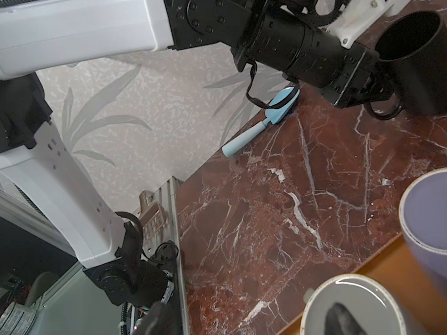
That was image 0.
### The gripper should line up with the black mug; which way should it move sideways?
Right

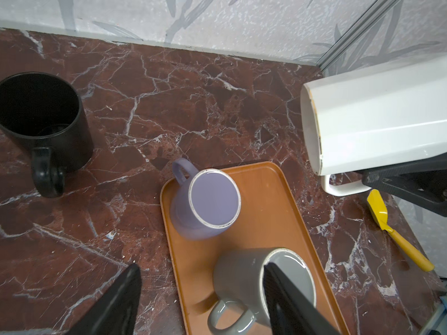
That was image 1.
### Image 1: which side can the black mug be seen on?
Left

